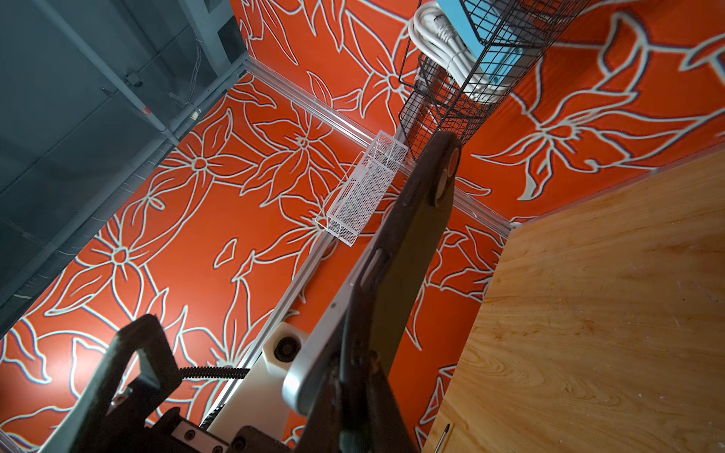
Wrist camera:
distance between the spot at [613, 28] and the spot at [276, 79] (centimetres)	78
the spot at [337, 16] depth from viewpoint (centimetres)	52
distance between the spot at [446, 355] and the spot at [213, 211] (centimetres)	72
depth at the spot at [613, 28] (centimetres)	32
